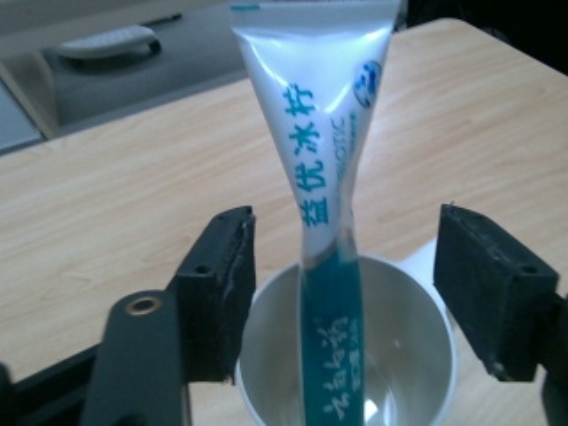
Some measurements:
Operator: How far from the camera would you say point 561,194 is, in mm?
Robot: 282 millimetres
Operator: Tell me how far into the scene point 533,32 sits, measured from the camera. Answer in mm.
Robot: 1220 millimetres
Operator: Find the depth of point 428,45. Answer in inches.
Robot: 18 inches
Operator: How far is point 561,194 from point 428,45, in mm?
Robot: 251 millimetres
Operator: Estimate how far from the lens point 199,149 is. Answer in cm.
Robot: 36 centimetres
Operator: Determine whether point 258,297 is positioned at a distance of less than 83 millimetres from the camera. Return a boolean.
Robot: false
